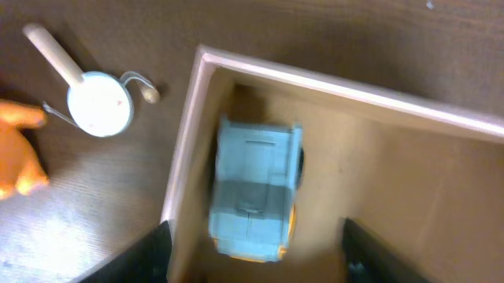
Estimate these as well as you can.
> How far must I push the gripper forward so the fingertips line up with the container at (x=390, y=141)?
~11.2 cm
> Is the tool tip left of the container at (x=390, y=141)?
yes
